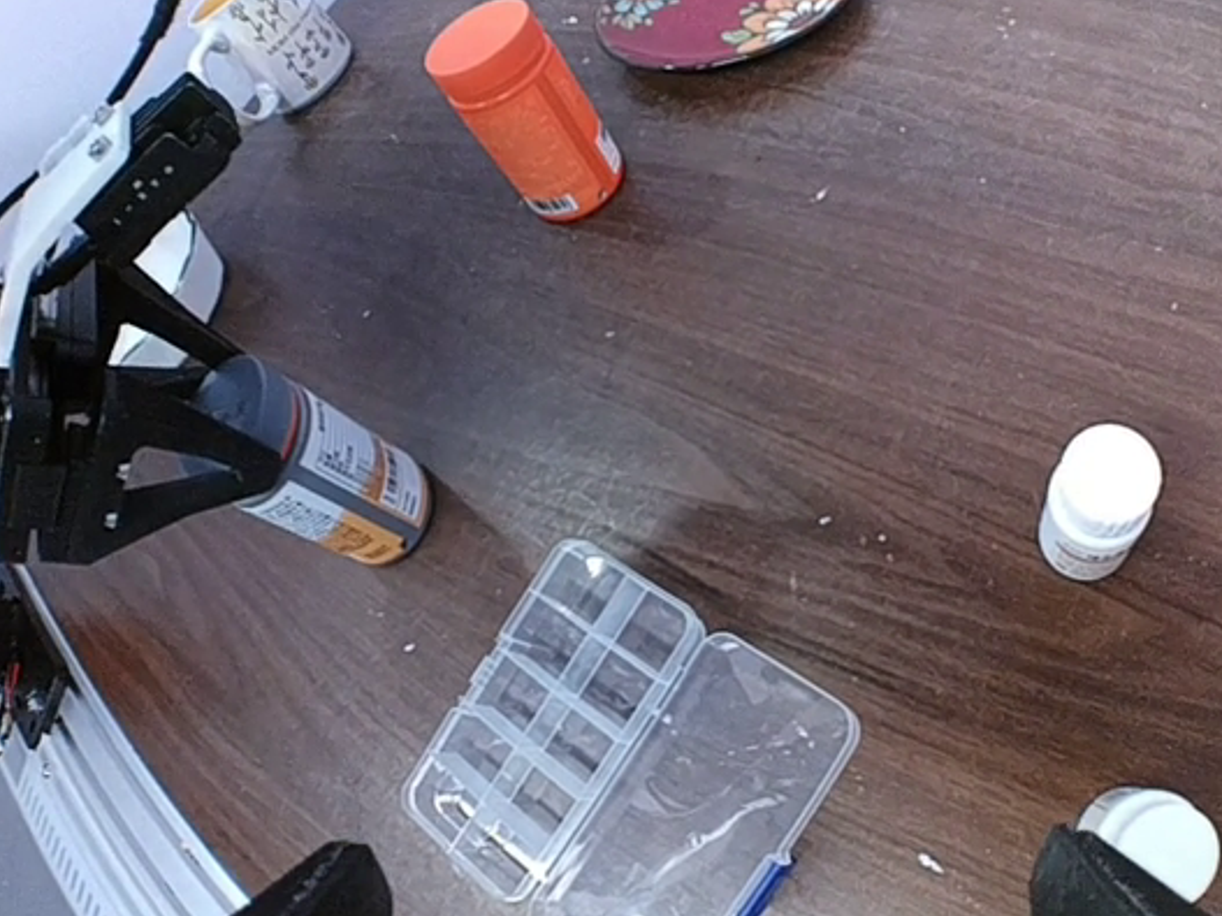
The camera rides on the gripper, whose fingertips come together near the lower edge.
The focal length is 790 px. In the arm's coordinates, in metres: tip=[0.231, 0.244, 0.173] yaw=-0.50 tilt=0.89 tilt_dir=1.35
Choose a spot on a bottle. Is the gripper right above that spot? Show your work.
Bottle: at (497, 68)
Spot straight below the gripper: (870, 840)
Offset right in the picture ≈ -0.105 m
Offset up in the picture ≈ 0.283 m
Picture right, in the arm's axes = (cos(yaw), sin(yaw)) = (cos(-0.50), sin(-0.50)) = (0.878, -0.479)
Picture up, in the arm's axes = (-sin(yaw), cos(yaw)) = (0.479, 0.878)
Move = offset right * picture right + offset up * picture up = -0.105 * (0.878, -0.479) + 0.283 * (0.479, 0.878) = (0.043, 0.299) m
New position = tip + move = (0.231, 0.244) + (0.043, 0.299) = (0.274, 0.543) m
Distance to move = sqrt(0.043^2 + 0.299^2) = 0.302 m
Lined up (within 0.02 m)? 0.302 >= 0.02, so no
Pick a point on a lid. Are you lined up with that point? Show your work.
Lid: at (631, 768)
Spot straight below the gripper: (870, 840)
Offset right in the picture ≈ -0.083 m
Offset up in the picture ≈ 0.027 m
Picture right, in the arm's axes = (cos(yaw), sin(yaw)) = (cos(-0.50), sin(-0.50)) = (0.878, -0.479)
Picture up, in the arm's axes = (-sin(yaw), cos(yaw)) = (0.479, 0.878)
Move = offset right * picture right + offset up * picture up = -0.083 * (0.878, -0.479) + 0.027 * (0.479, 0.878) = (-0.060, 0.063) m
New position = tip + move = (0.231, 0.244) + (-0.060, 0.063) = (0.171, 0.307) m
Distance to move = sqrt((-0.060)^2 + 0.063^2) = 0.087 m
Lined up (within 0.02 m)? 0.087 >= 0.02, so no
